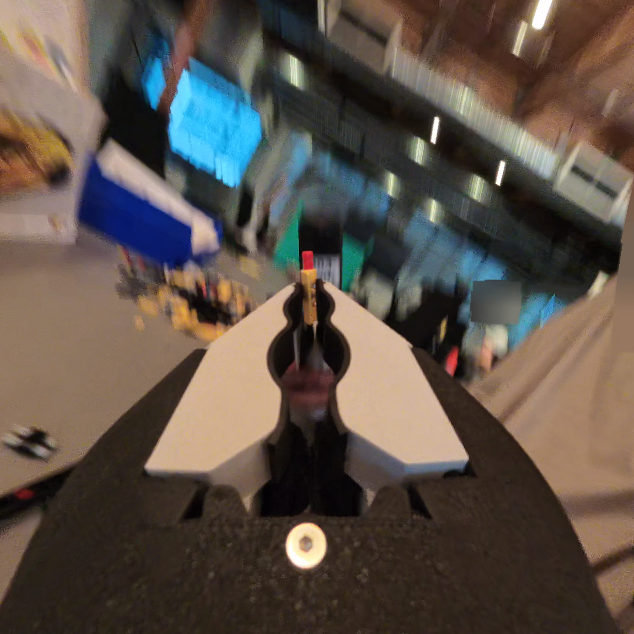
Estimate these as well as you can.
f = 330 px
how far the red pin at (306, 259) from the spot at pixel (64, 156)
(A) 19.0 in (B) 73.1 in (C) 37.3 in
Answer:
A
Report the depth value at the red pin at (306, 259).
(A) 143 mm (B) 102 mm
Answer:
A
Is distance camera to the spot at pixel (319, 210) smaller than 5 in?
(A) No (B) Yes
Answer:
A
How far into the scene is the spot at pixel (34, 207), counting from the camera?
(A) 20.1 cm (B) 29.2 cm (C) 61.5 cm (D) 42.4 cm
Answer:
D
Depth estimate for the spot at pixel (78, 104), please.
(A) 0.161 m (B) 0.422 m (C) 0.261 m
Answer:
B
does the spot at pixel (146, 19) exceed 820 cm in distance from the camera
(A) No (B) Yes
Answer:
A
